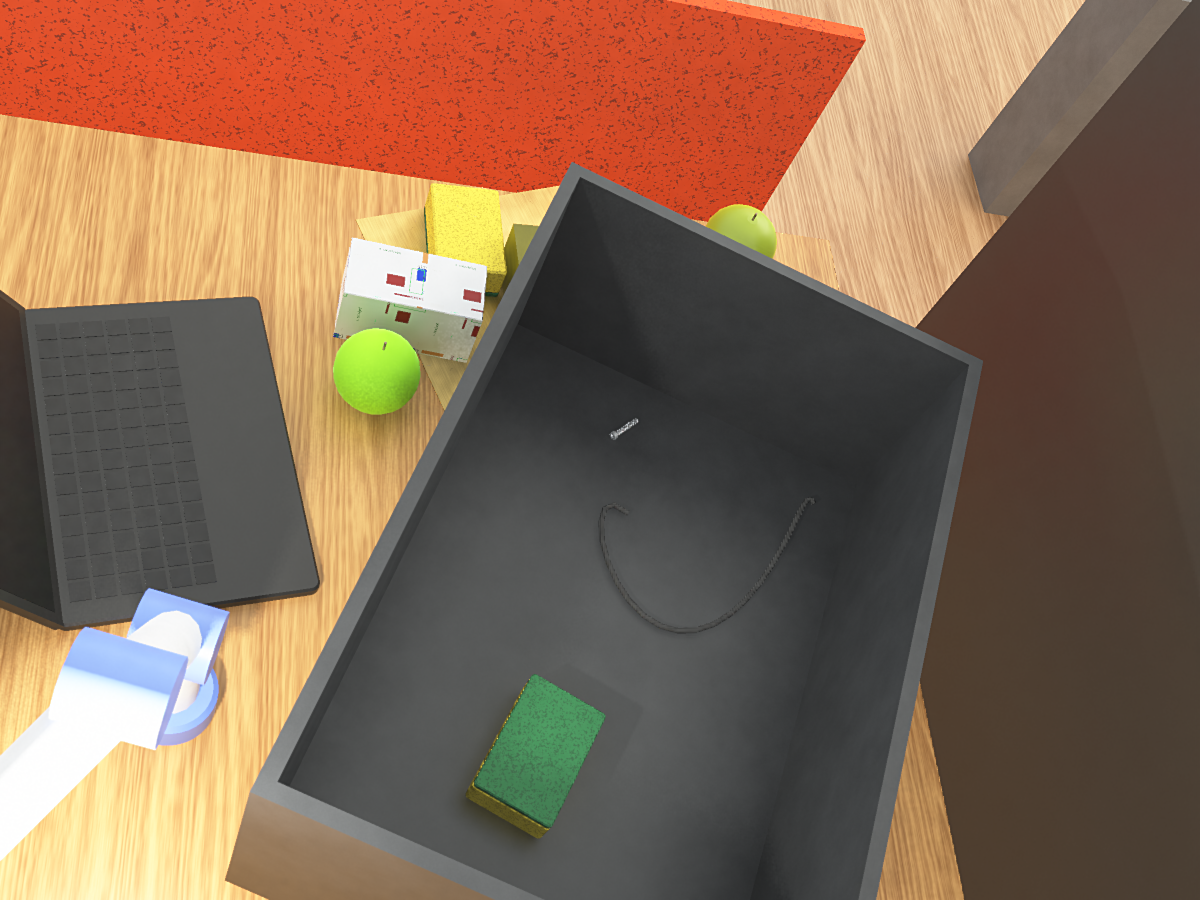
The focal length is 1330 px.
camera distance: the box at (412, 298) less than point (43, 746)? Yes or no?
No.
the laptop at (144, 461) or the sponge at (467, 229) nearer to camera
The laptop.
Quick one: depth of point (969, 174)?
Around 2.7 meters.
